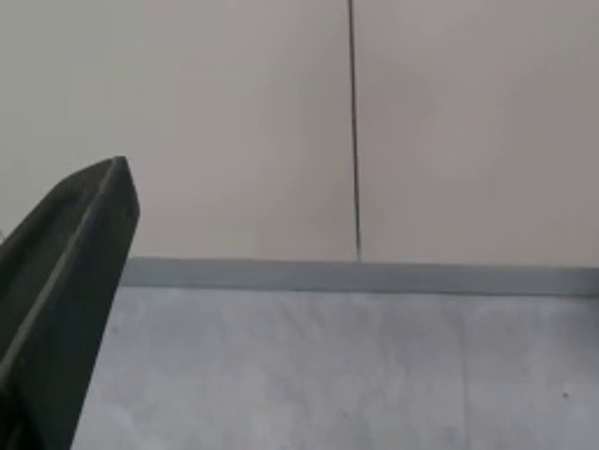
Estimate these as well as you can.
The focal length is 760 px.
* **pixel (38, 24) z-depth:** 67.8 cm.
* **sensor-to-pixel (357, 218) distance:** 82.4 cm.
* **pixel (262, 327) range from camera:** 96.5 cm.
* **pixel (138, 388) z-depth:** 91.5 cm.
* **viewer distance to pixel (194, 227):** 85.4 cm.
